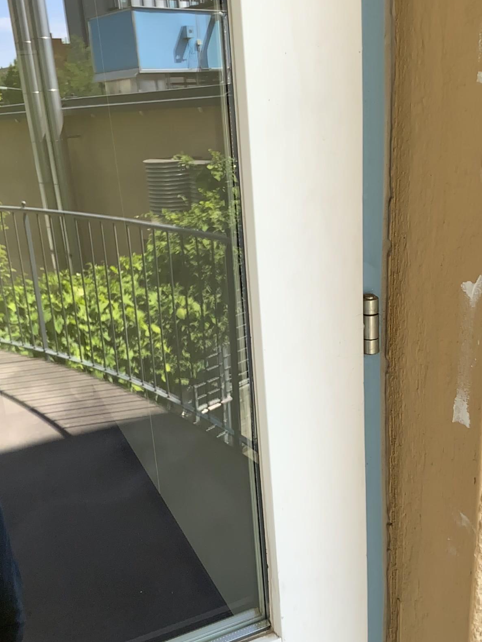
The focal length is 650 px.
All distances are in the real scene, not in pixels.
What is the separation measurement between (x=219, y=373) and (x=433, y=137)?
1269 millimetres

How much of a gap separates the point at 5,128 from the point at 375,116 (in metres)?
2.84

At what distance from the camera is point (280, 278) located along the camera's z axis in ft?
2.21

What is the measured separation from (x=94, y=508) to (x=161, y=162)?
5.03 ft

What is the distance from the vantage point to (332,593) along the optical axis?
32.6 inches

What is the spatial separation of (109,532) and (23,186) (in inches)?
68.1

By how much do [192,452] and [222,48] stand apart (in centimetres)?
161

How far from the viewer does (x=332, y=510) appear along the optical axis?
79cm

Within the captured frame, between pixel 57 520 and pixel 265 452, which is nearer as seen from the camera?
pixel 265 452

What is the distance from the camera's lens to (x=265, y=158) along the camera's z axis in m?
0.63

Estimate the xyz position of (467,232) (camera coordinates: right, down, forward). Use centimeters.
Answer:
(21, -8, 61)

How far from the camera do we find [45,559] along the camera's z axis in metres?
2.42

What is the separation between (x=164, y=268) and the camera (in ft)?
6.10

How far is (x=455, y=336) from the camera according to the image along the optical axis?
0.65 meters

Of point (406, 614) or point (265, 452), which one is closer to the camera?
point (265, 452)

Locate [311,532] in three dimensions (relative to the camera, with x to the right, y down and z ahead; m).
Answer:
(0.08, 0.25, 0.78)

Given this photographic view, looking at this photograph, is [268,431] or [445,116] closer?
[445,116]

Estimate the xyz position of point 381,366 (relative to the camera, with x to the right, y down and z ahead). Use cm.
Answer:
(17, 6, 78)

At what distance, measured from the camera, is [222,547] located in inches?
82.0

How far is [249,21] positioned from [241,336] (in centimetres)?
32

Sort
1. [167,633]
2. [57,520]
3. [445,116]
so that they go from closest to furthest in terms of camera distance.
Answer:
[445,116] < [167,633] < [57,520]

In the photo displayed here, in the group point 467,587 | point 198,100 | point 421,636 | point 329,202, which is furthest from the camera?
point 198,100

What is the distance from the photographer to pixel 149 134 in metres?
1.88
